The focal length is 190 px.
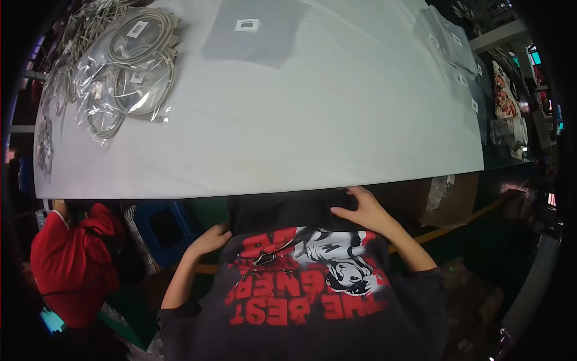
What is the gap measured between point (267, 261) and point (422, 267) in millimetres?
304

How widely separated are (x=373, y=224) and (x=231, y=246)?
11.38 inches

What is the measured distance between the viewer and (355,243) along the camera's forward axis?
0.323 m

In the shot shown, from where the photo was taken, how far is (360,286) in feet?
0.708

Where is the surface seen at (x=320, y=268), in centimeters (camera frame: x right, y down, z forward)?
(5.0, 14.0, 25.2)

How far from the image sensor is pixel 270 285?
0.222m

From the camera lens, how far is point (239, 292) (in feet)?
0.721

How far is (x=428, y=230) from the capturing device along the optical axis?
0.653m

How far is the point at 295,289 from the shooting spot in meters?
0.217

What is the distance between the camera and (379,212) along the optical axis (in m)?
0.300

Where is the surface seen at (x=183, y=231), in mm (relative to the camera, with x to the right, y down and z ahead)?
(-542, 289, 829)

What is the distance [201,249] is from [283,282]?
208mm

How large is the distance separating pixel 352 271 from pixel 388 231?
0.108 metres

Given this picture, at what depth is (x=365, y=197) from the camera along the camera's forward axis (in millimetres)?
307

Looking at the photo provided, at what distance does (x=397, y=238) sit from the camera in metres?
0.283

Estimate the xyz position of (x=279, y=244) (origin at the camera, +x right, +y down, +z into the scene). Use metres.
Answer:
(-0.013, 0.119, 0.309)

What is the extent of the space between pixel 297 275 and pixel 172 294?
0.906 ft

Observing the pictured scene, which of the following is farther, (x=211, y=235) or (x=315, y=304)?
(x=211, y=235)

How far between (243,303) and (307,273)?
0.102 meters
